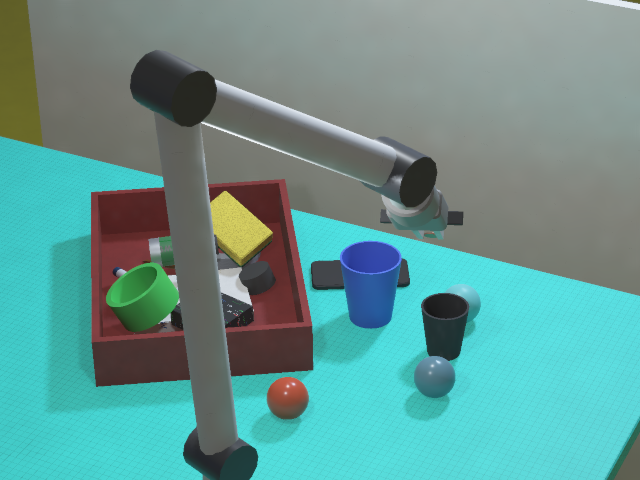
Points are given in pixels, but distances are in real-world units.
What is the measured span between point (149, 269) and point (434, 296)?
406 mm

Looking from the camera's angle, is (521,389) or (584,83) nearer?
(521,389)

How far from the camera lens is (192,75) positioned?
5.797 feet

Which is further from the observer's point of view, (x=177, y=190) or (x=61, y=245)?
(x=61, y=245)

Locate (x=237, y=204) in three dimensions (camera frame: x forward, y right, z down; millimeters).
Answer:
(2683, -124, -53)

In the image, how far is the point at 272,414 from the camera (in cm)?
239.6

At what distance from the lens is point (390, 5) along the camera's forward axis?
2.860m

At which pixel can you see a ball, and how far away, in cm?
[287,398], 235.1 cm

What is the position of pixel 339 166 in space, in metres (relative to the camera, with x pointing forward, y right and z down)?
(1.910, 0.021, -0.079)

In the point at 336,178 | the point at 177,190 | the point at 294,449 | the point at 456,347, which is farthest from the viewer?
the point at 336,178

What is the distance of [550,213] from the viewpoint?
2.917 meters

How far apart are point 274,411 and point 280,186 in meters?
0.500

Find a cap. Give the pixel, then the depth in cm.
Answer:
[257,277], 260.5 cm

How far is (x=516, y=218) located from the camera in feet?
9.686

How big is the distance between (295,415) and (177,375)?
0.194 metres

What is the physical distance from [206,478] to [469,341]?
58.1cm

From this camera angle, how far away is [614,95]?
275.6 centimetres

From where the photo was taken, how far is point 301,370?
247.7 centimetres

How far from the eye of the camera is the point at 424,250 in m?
2.735
